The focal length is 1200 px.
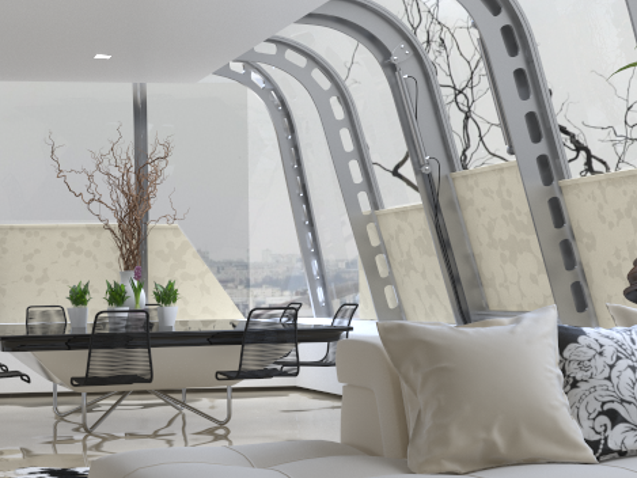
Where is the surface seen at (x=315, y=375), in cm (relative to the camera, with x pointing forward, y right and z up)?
(1169, -2, -133)

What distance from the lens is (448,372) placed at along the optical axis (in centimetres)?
368

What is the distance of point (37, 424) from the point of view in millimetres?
9499

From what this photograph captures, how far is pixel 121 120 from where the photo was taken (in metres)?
12.1

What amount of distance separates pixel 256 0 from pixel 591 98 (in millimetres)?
2241

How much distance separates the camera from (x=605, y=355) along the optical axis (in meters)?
3.85

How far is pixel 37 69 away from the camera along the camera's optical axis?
10.2 meters

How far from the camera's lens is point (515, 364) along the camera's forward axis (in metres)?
3.68

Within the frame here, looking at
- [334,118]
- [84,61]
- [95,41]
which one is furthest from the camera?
[334,118]

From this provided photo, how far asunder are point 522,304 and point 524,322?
5189 millimetres

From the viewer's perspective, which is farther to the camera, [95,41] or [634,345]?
[95,41]

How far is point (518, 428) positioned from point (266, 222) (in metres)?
9.07

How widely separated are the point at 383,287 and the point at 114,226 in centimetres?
303

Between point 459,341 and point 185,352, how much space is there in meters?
4.98

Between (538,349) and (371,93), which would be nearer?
(538,349)

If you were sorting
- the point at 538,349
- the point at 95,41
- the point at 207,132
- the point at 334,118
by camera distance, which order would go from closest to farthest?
the point at 538,349
the point at 95,41
the point at 334,118
the point at 207,132

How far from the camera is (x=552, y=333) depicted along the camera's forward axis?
3849 mm

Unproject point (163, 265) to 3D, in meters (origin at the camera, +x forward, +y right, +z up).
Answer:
(12.47, -1.59, -0.28)

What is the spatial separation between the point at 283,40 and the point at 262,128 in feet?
5.95

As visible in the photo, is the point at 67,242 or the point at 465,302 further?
the point at 67,242

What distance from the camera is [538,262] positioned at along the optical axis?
28.1ft

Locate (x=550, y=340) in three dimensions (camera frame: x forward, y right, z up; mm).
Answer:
(3821, 743, -324)

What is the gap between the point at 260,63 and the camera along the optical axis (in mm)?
11600
